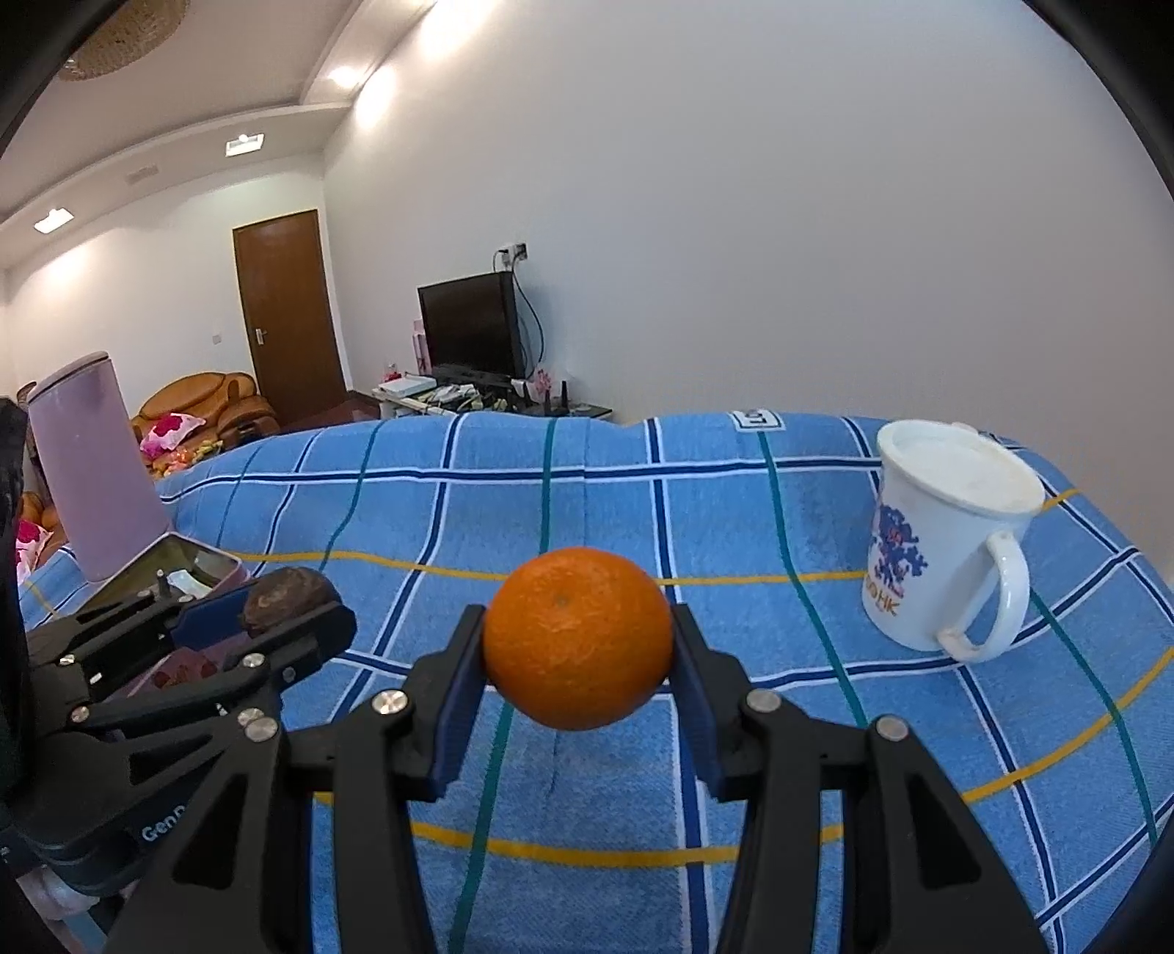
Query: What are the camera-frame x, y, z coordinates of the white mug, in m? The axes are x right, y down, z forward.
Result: 0.157, 0.001, 0.135
